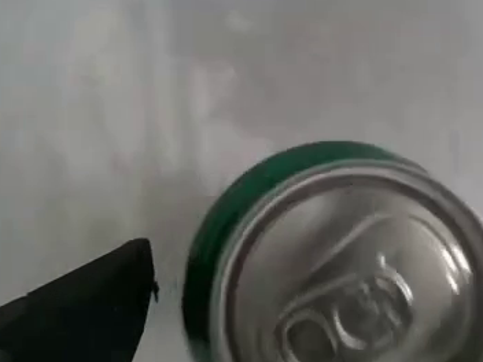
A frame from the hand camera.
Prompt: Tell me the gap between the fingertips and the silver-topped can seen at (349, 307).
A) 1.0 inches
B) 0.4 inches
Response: A) 1.0 inches

